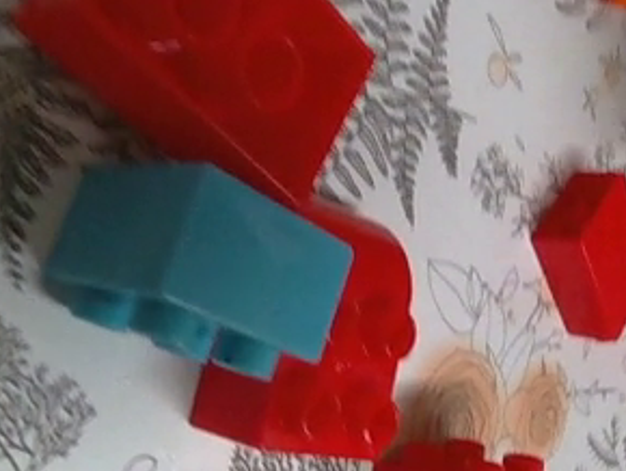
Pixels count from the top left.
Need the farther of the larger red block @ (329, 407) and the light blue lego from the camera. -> The larger red block, I'd say.
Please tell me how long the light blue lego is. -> 4 cm or so.
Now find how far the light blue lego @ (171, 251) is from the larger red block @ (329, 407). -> 5 cm
